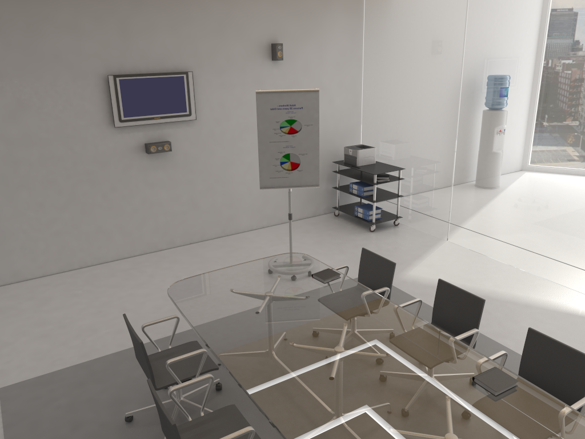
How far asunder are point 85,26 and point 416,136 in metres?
4.31

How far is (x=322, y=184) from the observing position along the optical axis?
780 centimetres

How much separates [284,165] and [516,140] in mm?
2604

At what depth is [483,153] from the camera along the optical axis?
6.04m

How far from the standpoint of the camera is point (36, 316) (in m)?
5.09

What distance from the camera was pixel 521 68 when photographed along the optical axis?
543cm

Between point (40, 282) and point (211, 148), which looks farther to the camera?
point (211, 148)

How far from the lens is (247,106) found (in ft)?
22.3

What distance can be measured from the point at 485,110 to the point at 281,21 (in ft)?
9.42

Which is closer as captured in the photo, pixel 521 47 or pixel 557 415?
pixel 557 415

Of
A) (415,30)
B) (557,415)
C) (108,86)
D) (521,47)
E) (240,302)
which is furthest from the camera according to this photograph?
(415,30)

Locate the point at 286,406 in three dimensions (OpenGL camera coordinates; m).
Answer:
(-0.03, -0.99, -2.67)

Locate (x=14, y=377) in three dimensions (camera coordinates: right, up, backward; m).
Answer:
(-2.27, -1.29, -4.15)

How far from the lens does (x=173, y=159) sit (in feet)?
21.1

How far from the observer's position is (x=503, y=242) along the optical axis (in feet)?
19.8

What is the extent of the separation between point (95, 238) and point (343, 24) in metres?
4.47

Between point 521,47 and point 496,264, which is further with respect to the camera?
point 496,264

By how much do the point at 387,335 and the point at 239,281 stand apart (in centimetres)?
135

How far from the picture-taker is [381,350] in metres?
3.14

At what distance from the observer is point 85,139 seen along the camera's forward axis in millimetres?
5828

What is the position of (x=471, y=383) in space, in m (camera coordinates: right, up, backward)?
(1.00, -0.91, -2.82)

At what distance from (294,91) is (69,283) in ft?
11.0

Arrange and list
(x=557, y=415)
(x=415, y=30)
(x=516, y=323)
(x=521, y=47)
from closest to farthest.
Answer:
(x=557, y=415) → (x=516, y=323) → (x=521, y=47) → (x=415, y=30)
